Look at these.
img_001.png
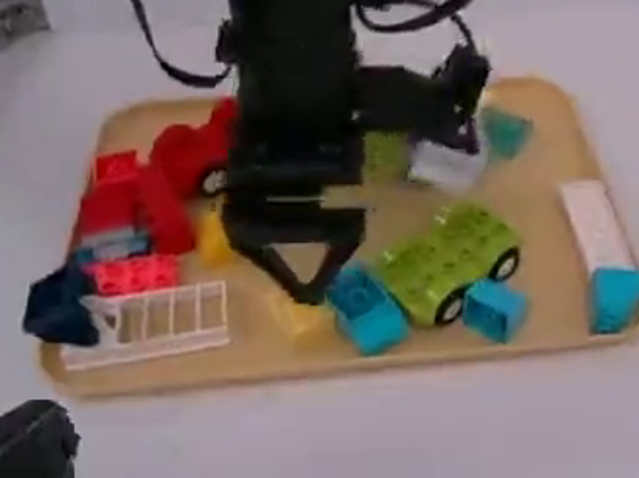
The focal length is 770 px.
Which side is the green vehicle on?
Right.
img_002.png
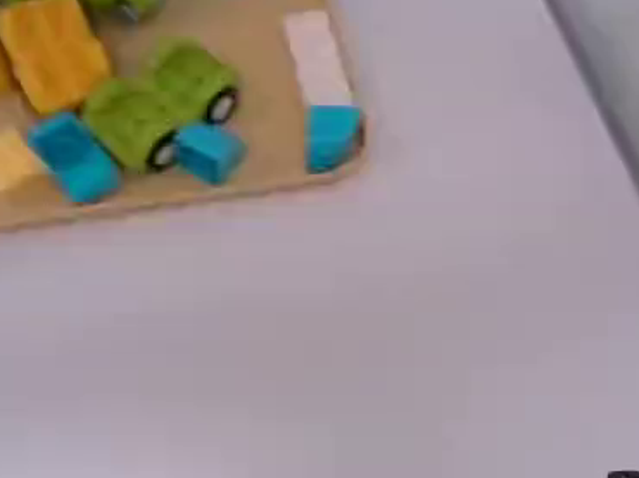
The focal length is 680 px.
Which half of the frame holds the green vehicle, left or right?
Left.
